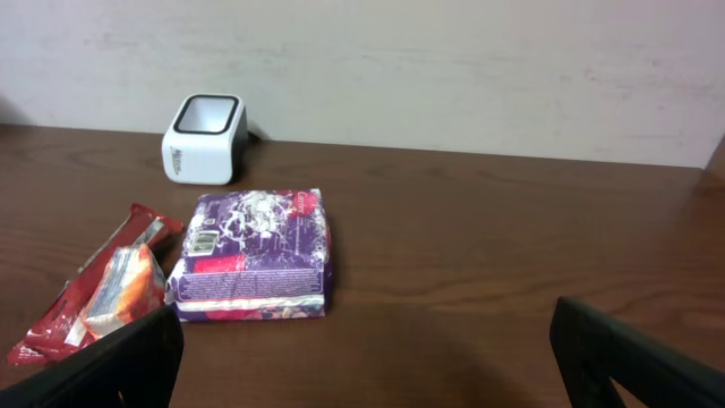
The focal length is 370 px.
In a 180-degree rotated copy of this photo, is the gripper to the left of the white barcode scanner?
yes
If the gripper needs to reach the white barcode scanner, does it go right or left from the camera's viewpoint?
left
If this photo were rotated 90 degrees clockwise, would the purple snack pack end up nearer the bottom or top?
top
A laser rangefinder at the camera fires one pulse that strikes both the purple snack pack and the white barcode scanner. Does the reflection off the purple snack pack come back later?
no
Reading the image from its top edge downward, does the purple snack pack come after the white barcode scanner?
yes
